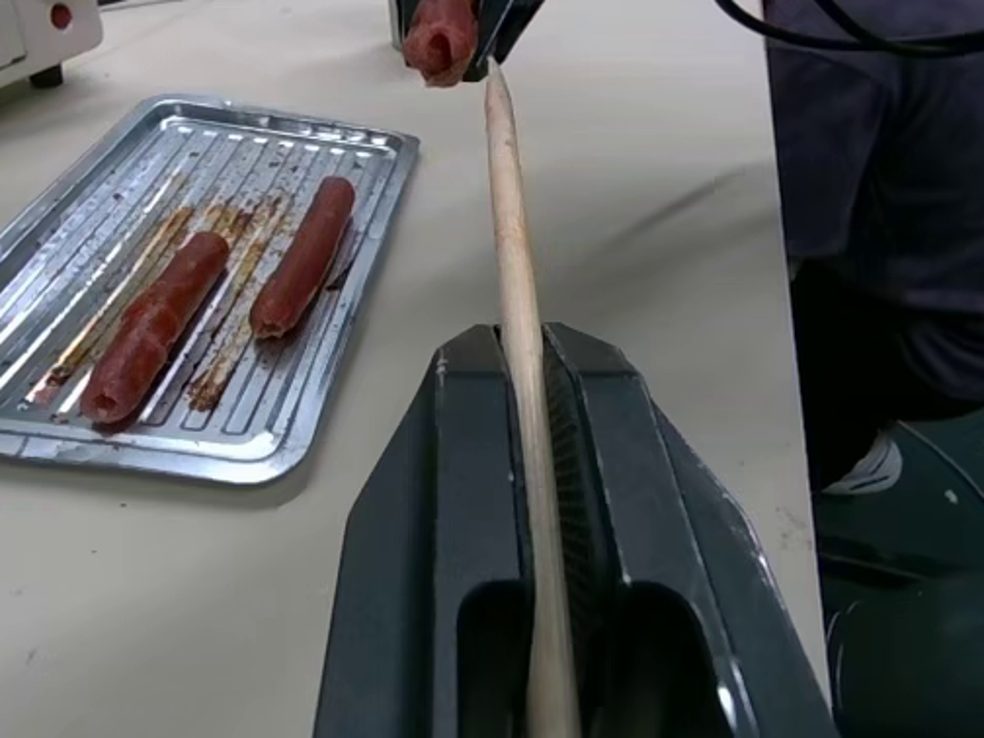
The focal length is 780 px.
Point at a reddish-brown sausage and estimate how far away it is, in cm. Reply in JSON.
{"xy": [444, 38], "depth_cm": 15.8}
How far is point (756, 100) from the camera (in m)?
0.444
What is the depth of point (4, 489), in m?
0.206
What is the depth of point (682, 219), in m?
0.334
